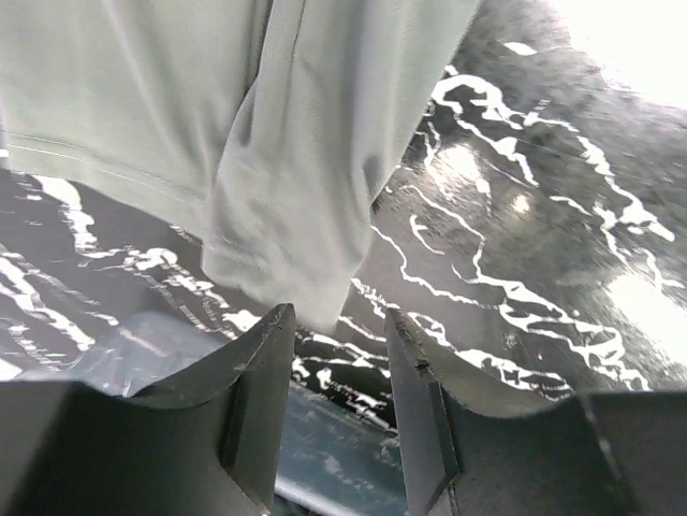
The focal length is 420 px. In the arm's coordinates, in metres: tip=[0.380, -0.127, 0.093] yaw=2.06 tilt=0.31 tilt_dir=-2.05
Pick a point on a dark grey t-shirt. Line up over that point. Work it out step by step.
Dark grey t-shirt: pixel (311, 140)
Going straight down, the gripper lands at: (369, 212)
Gap right in the image ≈ -0.030 m
Gap up in the image ≈ 0.034 m
Image right, in the arm's axes = (cos(yaw), sin(yaw)) = (cos(2.06), sin(2.06)) = (-0.470, 0.883)
Image up, in the arm's axes = (-sin(yaw), cos(yaw)) = (-0.883, -0.470)
Move = gap right · image right + gap up · image up = -0.030 · (-0.470, 0.883) + 0.034 · (-0.883, -0.470) = (-0.016, -0.042) m
Target = tip + move = (0.380, -0.127) + (-0.016, -0.042) = (0.364, -0.169) m
Length of the move = √((-0.016)² + (-0.042)²) = 0.045 m
Lined up already (within 0.02 m)? 0.045 ≥ 0.02, so no
